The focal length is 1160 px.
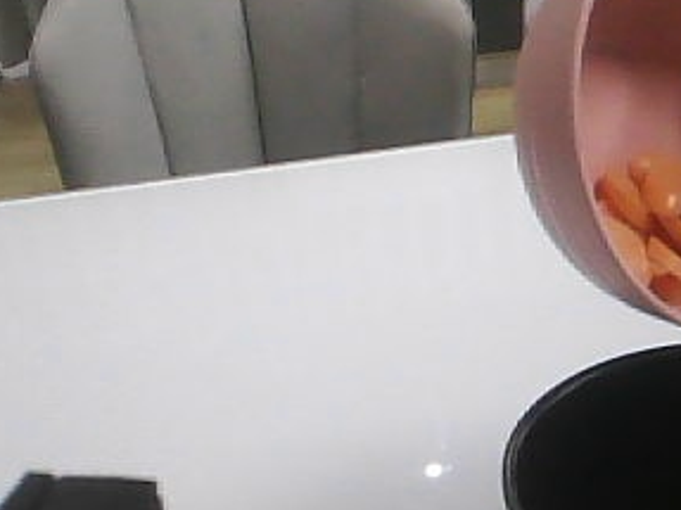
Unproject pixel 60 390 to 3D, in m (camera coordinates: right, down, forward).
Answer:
(-0.152, 0.075, 0.664)

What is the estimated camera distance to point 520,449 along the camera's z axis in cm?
41.1

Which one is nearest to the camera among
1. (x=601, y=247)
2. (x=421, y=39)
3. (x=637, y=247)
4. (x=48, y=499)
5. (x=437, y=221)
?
(x=48, y=499)

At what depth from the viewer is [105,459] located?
595 millimetres

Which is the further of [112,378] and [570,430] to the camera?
[112,378]

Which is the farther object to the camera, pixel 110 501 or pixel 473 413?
pixel 473 413

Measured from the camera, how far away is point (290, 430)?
599mm

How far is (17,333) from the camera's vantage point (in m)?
0.730

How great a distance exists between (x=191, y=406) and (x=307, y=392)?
0.062 meters

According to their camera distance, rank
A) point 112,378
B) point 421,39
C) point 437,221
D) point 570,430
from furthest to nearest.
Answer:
point 421,39 → point 437,221 → point 112,378 → point 570,430

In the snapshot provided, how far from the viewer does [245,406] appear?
625 millimetres

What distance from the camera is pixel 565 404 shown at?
1.450 feet

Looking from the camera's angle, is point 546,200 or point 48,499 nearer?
point 48,499

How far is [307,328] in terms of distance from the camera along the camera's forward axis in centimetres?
69.6

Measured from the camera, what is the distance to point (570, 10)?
12.14 inches

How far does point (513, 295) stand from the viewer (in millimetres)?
703

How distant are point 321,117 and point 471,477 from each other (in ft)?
2.994

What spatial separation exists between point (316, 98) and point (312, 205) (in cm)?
56.2

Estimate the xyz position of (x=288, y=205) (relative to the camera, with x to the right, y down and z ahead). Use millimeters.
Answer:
(-38, -36, 867)

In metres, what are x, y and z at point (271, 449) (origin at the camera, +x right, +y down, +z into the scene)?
(-0.034, 0.097, 0.586)

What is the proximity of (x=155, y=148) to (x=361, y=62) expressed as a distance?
0.841 feet

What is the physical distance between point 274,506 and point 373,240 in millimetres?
288

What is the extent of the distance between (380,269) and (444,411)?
178 mm
